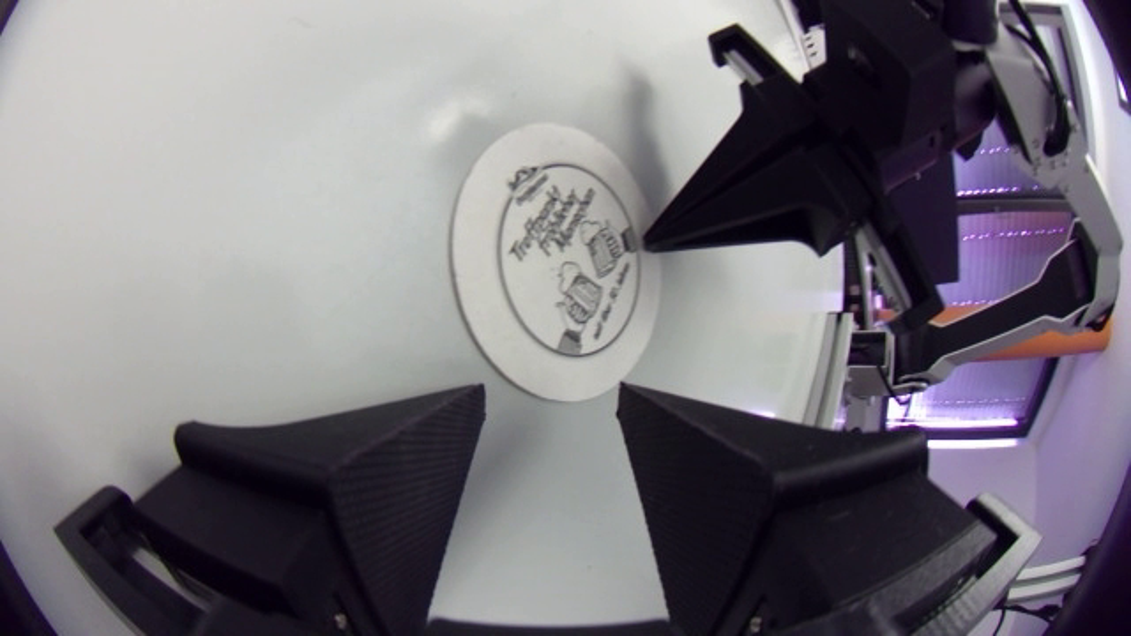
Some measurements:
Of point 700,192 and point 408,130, point 408,130 is lower.
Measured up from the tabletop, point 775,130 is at 6.6 cm.
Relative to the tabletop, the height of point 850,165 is 9.2 cm.
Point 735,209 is 4.6 cm above the tabletop.
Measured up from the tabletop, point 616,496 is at 0.0 cm.
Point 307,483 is 4.6 cm above the tabletop.
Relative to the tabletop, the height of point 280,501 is 4.1 cm.
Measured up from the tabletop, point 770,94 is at 6.6 cm.
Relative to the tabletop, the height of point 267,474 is 4.1 cm.
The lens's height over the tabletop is 10.4 cm.
